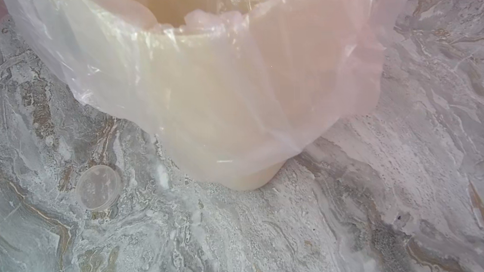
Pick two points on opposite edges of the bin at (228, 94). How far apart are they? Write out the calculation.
True span ≈ 26.0 cm
Opposite edges: (22, 35), (389, 35)
Span in pixels = 389 − 22 = 367 px
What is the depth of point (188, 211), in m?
0.353
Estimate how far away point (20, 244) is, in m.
0.358
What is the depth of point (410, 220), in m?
0.323
